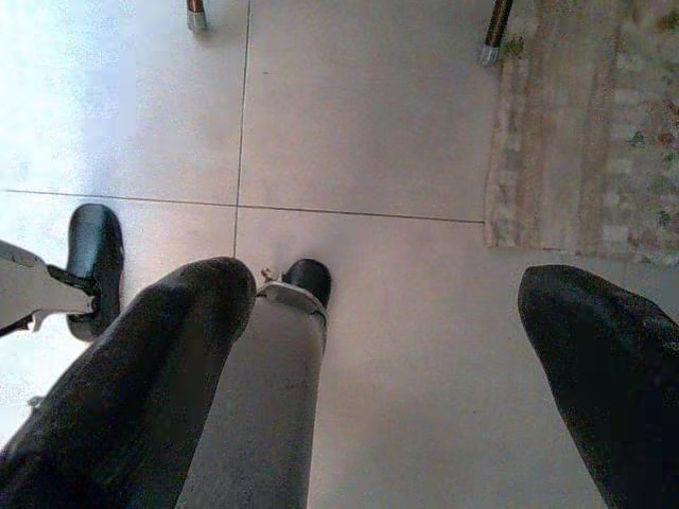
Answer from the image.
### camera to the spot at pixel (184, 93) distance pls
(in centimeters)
The depth is 58.5 centimeters.

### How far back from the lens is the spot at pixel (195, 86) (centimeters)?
It's 58.5 centimeters away.

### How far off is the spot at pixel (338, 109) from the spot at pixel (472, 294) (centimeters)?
It's about 32.4 centimeters.

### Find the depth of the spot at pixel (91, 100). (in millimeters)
584 millimeters, roughly.

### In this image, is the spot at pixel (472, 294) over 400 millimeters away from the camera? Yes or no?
Yes

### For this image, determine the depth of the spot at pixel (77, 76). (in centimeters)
Looks like 58.2 centimeters.

